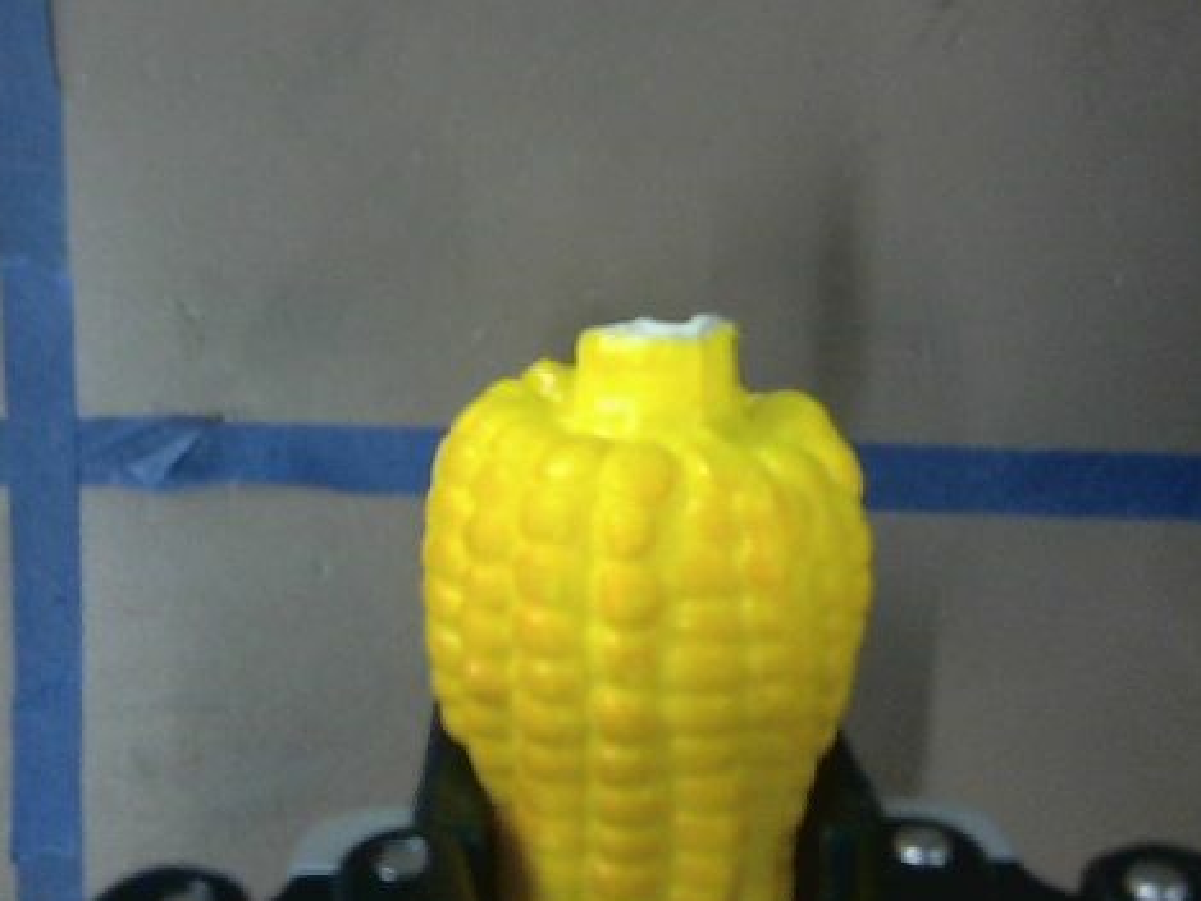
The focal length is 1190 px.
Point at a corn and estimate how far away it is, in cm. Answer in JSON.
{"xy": [649, 531], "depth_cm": 11.6}
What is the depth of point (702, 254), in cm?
16.5
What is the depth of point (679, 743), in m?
0.12
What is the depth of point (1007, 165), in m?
0.16
